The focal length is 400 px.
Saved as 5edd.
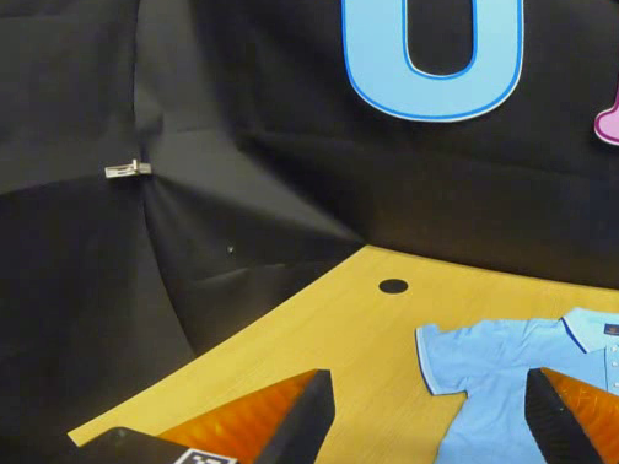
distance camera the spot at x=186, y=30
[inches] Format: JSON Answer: {"estimate_in": 28}
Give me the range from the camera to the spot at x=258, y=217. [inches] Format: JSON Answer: {"estimate_in": 33}
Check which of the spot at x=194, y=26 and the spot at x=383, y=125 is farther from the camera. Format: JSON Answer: {"estimate": "spot at x=194, y=26"}
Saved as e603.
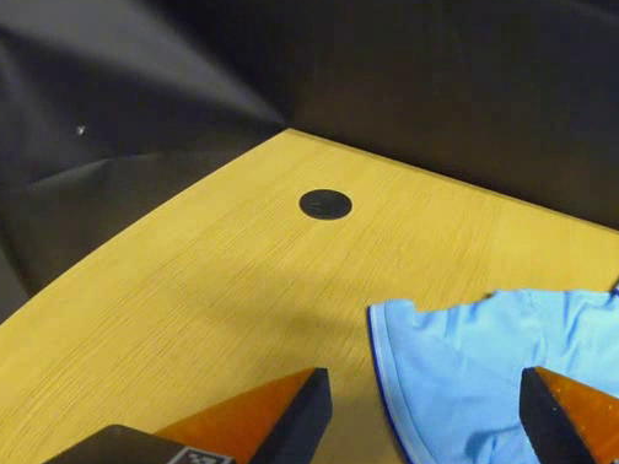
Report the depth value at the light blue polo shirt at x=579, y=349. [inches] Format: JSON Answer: {"estimate_in": 10}
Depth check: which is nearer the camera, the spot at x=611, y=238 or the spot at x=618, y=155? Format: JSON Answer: {"estimate": "spot at x=618, y=155"}
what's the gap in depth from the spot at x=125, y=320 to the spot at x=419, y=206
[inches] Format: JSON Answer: {"estimate_in": 5}
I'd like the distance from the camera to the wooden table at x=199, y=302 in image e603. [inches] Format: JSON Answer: {"estimate_in": 11}
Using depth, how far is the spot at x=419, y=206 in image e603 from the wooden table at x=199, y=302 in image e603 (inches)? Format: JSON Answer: {"estimate_in": 9}
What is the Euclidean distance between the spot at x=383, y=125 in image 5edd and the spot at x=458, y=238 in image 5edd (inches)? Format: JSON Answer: {"estimate_in": 11}
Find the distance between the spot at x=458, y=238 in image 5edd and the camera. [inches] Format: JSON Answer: {"estimate_in": 28}
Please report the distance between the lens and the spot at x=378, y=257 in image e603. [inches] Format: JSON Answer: {"estimate_in": 13}
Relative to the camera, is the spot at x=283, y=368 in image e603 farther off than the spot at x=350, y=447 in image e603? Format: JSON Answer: {"estimate": true}
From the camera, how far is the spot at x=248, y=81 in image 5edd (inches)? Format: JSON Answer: {"estimate_in": 28}
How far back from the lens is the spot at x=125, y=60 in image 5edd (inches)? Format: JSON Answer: {"estimate_in": 29}
